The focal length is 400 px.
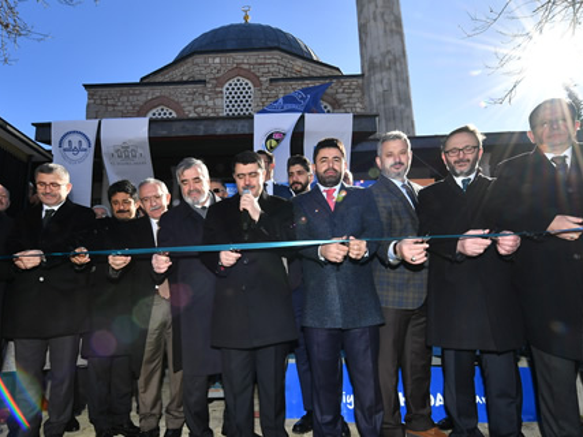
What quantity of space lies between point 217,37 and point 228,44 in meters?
1.24

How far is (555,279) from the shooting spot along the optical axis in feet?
8.08

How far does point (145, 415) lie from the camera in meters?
3.29

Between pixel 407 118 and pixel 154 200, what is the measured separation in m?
8.18

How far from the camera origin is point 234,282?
2735 mm

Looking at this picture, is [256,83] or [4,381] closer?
[4,381]

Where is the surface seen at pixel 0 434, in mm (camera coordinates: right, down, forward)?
(-2618, 1945, 3448)

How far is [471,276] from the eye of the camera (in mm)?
2742

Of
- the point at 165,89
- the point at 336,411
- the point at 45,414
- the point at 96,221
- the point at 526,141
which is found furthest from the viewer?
the point at 165,89

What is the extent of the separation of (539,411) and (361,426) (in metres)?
1.07

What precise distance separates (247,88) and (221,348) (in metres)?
18.2

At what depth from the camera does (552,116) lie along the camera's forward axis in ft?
8.61

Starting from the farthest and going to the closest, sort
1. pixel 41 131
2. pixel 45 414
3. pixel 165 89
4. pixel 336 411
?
1. pixel 165 89
2. pixel 41 131
3. pixel 45 414
4. pixel 336 411

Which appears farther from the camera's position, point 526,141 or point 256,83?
point 256,83

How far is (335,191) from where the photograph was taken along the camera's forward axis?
2.94 m

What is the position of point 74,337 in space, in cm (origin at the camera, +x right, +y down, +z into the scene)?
(-167, 92, 298)

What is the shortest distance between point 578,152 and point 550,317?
1044mm

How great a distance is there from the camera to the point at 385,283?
300cm

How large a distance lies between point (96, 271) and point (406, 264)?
8.35 ft

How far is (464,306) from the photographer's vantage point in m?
2.71

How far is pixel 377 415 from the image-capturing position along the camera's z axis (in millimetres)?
2573

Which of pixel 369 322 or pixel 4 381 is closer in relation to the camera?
pixel 369 322

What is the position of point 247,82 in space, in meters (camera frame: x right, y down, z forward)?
(-2.16, -6.61, 19.33)
